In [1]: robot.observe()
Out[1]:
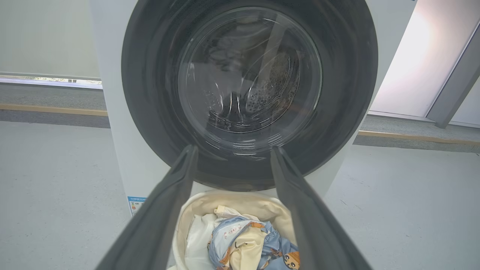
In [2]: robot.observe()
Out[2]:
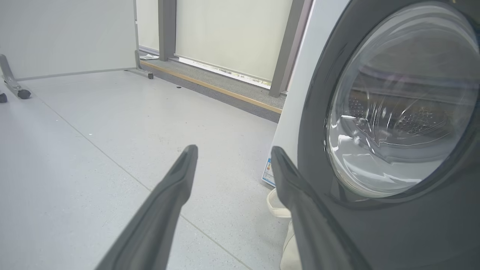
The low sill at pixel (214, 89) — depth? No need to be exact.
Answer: 152 cm
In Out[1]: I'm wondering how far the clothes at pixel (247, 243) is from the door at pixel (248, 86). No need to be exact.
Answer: 34 cm
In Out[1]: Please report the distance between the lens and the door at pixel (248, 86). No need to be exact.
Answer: 43 cm
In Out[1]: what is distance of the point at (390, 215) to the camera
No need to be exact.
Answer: 76 cm
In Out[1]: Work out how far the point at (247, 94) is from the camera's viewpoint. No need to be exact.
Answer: 44 cm
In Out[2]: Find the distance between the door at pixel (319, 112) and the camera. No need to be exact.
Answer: 51 cm
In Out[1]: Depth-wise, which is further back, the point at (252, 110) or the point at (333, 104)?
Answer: the point at (252, 110)
